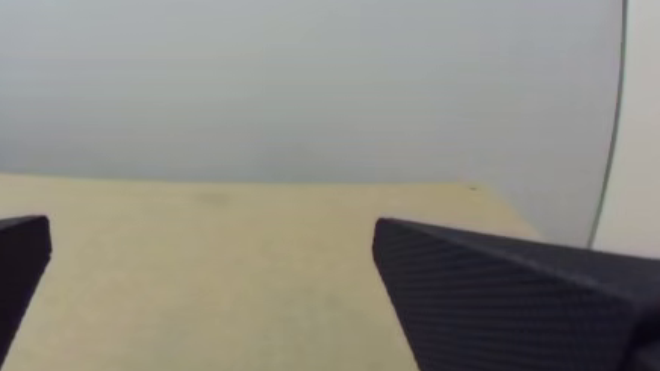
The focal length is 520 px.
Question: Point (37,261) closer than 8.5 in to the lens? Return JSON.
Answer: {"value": true}

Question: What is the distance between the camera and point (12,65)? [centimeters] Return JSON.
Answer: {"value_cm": 58.9}

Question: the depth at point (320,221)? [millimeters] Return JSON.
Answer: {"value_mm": 483}

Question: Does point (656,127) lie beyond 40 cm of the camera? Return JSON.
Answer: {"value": true}

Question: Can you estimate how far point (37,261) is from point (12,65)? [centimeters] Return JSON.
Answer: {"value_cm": 64.0}

